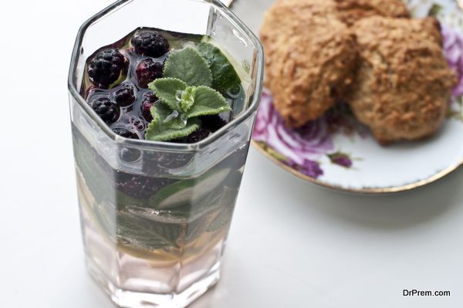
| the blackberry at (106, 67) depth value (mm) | 439 |
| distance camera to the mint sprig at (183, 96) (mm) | 426 |
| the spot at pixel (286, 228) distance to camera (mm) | 549 |
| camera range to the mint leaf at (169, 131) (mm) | 421 |
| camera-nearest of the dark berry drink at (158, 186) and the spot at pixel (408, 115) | dark berry drink at (158, 186) |
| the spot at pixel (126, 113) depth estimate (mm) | 435 |
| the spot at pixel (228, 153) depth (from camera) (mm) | 430 |
